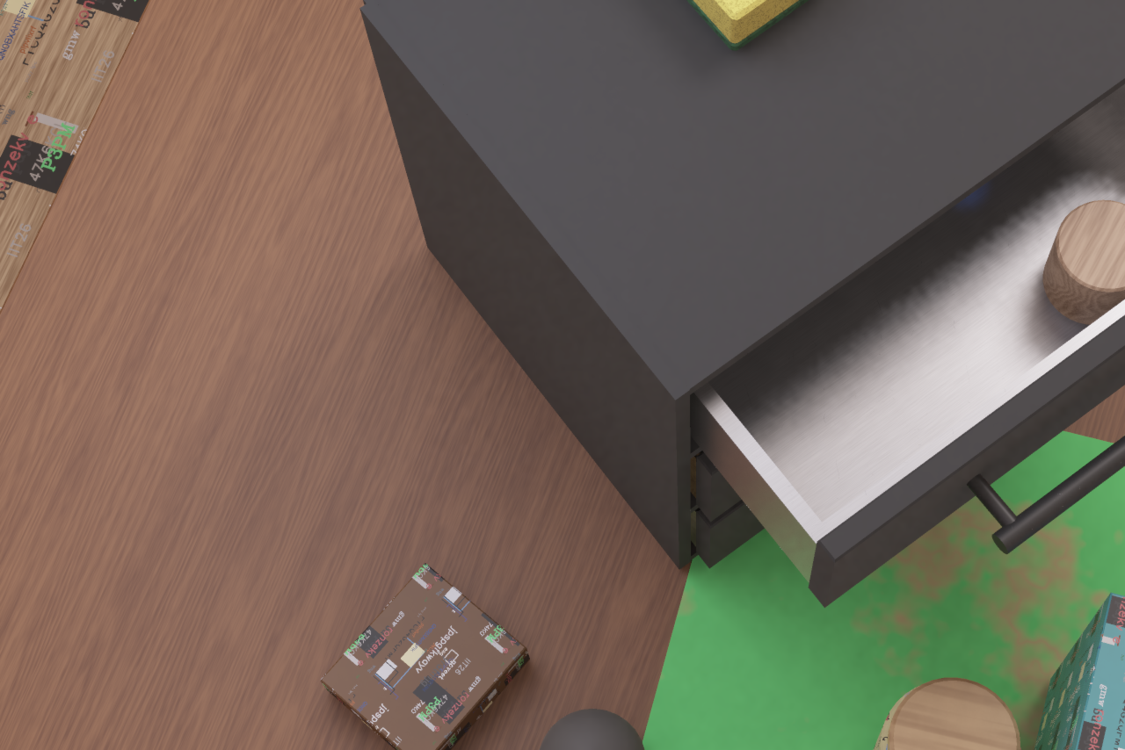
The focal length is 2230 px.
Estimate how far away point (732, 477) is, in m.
1.028
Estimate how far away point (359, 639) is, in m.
1.193
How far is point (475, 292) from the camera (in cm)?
124.6
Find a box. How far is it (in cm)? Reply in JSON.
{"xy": [425, 666], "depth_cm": 118.6}
